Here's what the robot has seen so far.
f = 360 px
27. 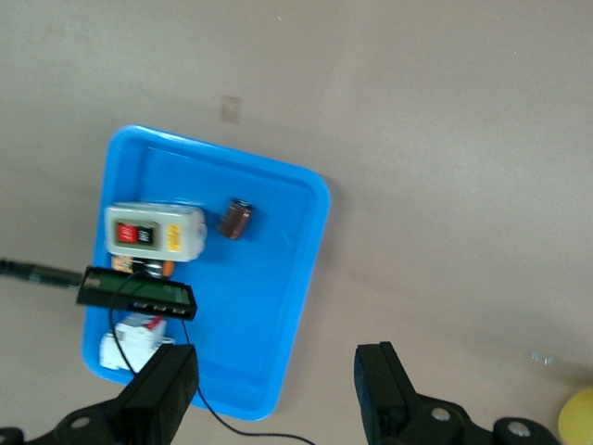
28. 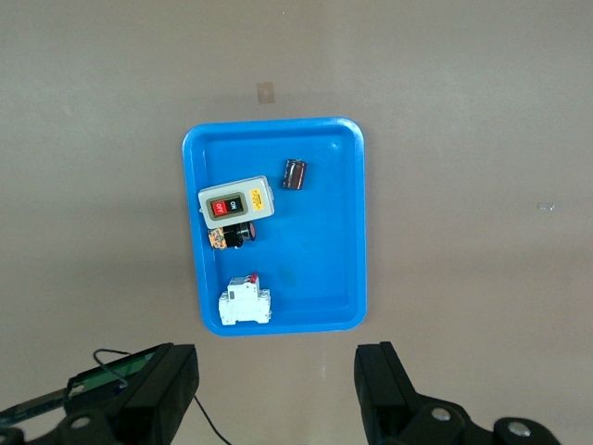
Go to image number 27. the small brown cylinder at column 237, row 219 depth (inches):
16.3
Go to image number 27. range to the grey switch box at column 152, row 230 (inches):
15.6
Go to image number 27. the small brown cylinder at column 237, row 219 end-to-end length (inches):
1.9
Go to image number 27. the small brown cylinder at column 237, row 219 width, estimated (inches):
1.1
